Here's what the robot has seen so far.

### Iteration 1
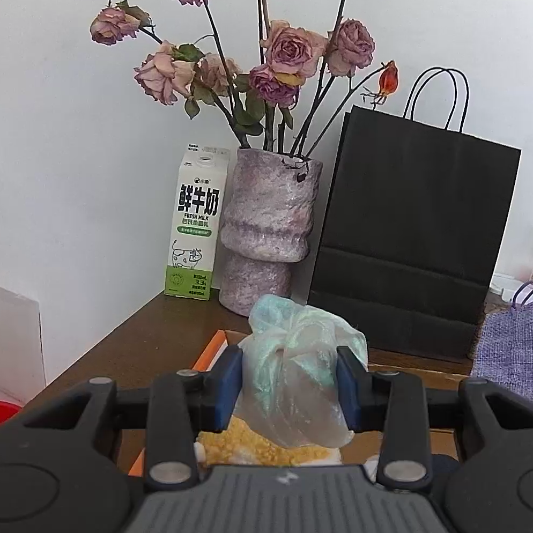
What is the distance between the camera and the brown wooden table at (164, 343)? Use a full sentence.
From the viewpoint of this photo, the brown wooden table at (164, 343) is 47.0 cm away.

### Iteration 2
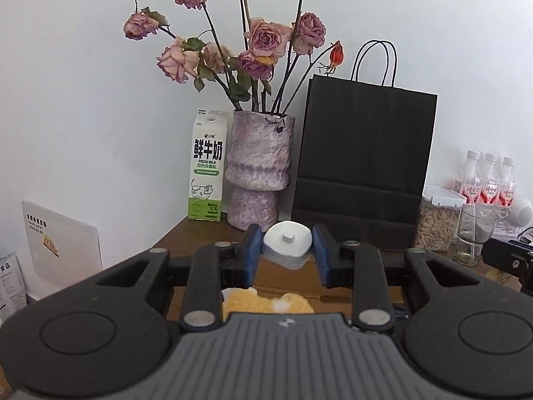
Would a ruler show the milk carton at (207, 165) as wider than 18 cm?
No
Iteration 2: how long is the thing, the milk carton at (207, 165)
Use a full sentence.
Lengthwise, the milk carton at (207, 165) comes in at around 23.6 cm.
